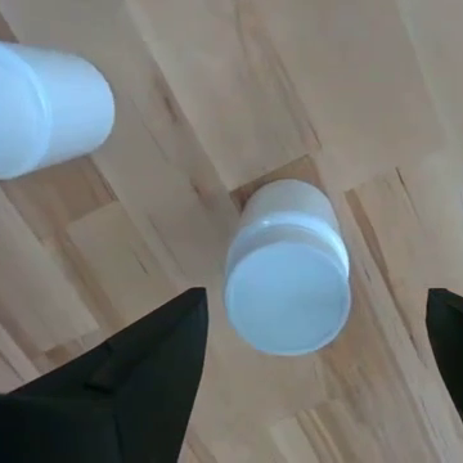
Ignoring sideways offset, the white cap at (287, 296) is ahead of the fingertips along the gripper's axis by 0.6 cm.
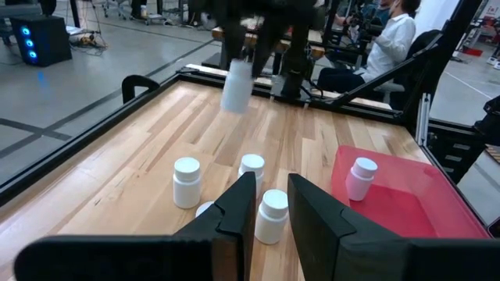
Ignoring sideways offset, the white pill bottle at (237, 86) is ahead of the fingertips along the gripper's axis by 25.8 cm.
